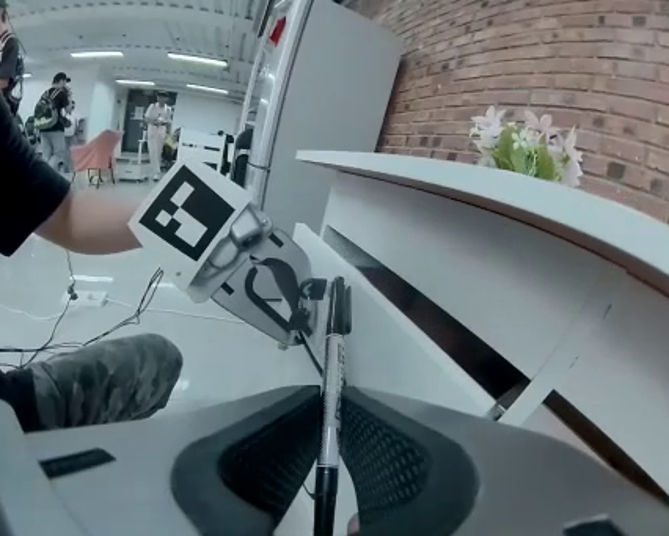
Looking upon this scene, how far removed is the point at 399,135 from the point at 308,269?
1.123 meters

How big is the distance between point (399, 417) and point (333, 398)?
39mm

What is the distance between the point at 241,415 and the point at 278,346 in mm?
991

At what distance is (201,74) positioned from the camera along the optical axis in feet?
12.948

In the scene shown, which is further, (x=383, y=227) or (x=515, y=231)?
(x=383, y=227)

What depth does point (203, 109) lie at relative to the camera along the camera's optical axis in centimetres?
438.5

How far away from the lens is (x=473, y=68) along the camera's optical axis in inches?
26.87

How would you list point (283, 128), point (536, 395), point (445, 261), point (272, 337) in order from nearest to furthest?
point (536, 395)
point (445, 261)
point (272, 337)
point (283, 128)

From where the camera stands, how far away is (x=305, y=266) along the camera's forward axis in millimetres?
243

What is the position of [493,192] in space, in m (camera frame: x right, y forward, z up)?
(0.068, 0.088, 0.033)

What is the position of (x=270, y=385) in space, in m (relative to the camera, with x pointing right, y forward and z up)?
(-0.233, 0.798, -0.432)

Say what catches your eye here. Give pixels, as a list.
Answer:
- black pen (330, 373)

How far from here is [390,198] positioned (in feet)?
0.736

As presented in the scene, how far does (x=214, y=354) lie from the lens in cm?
84.7

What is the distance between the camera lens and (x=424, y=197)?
0.186m

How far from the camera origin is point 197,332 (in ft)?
3.008

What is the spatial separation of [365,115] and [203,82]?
5.461 meters

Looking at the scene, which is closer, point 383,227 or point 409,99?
point 383,227
